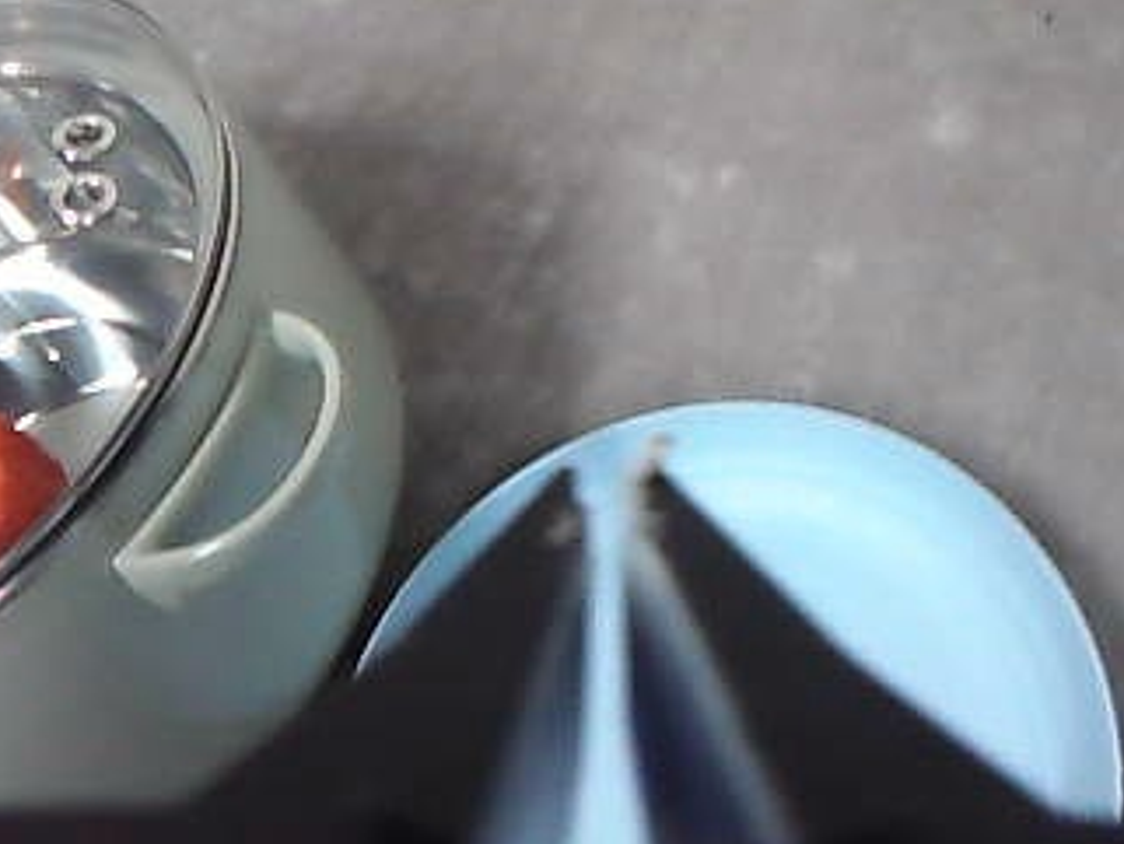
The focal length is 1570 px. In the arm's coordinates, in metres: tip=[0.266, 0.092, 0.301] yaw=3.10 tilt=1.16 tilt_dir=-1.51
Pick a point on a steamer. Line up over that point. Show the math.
Steamer: pixel (281, 520)
Where the gripper would land: below the picture
Gap right in the picture ≈ -0.113 m
Gap up in the picture ≈ 0.122 m
Picture right, in the arm's axes = (cos(yaw), sin(yaw)) = (cos(3.10), sin(3.10)) = (-0.999, 0.042)
Picture up, in the arm's axes = (-sin(yaw), cos(yaw)) = (-0.042, -0.999)
Move = gap right · picture right + gap up · picture up = -0.113 · (-0.999, 0.042) + 0.122 · (-0.042, -0.999) = (0.108, -0.127) m
Goal = tip + move = (0.266, 0.092) + (0.108, -0.127) = (0.374, -0.035) m
Length of the move = √(0.108² + (-0.127)²) = 0.167 m
Lined up before moving (within 0.02 m)? 0.167 ≥ 0.02, so no
